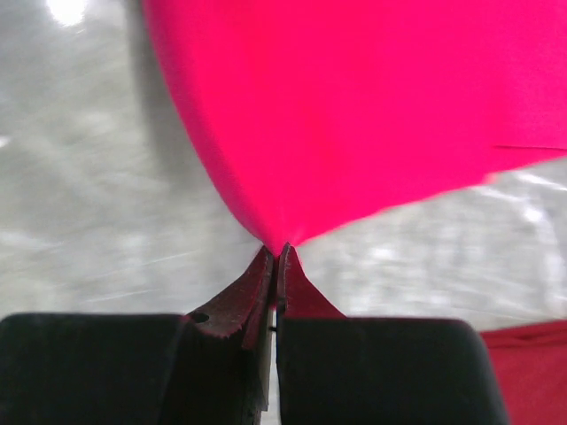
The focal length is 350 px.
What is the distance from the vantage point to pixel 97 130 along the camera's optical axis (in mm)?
177

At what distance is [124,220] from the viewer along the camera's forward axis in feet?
0.64

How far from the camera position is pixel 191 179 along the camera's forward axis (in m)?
0.20

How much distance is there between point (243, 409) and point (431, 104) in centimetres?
20.9

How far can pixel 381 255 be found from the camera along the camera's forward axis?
0.25m

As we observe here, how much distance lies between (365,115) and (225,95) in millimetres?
84

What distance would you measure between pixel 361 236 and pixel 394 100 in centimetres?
9.1

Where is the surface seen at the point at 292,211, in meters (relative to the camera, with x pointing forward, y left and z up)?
(0.214, -0.001, 0.000)

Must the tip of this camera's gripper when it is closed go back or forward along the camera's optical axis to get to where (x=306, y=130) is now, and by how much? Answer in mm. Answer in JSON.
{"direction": "forward", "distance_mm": 52}

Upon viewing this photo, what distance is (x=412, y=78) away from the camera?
0.691 ft

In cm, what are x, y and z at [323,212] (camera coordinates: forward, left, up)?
(22.1, -2.1, -0.1)

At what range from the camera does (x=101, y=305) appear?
205mm

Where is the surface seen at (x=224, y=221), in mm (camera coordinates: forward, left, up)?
(210, 40, -7)

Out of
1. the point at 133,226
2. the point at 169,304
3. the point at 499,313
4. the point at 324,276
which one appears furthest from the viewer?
the point at 499,313

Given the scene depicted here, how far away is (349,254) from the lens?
24.2cm

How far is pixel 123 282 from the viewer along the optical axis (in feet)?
0.67

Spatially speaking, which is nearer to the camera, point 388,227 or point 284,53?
point 284,53

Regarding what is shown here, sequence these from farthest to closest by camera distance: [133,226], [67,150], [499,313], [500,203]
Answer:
1. [499,313]
2. [500,203]
3. [133,226]
4. [67,150]

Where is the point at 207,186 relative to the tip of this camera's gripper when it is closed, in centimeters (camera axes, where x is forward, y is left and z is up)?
(5.2, 4.2, 3.2)

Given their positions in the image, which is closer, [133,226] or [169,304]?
[133,226]

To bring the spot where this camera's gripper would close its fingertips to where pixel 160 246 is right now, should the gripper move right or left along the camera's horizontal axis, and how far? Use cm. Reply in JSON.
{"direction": "left", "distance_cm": 7.1}

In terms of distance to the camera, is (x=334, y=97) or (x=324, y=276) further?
(x=324, y=276)

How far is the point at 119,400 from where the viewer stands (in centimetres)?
2.9

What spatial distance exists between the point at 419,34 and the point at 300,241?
14.4cm

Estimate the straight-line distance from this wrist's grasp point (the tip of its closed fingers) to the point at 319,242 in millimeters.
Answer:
87

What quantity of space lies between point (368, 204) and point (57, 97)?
0.18 meters

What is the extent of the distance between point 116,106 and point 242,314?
14.7cm
